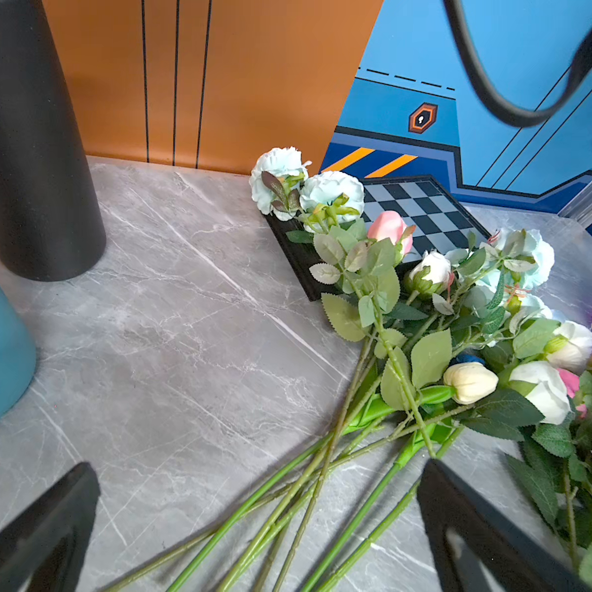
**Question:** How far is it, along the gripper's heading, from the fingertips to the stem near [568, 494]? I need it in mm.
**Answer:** 127 mm ahead.

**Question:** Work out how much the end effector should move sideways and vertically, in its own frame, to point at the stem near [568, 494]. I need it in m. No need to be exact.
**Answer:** The gripper should go 0.28 m to the right and 0.20 m down.

